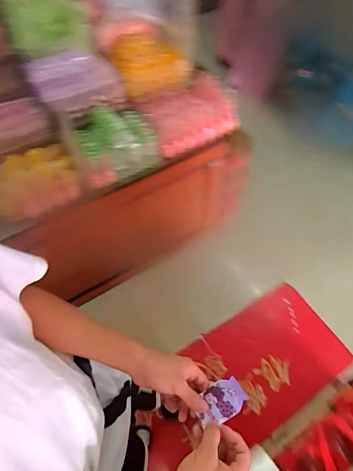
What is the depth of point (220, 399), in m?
0.473
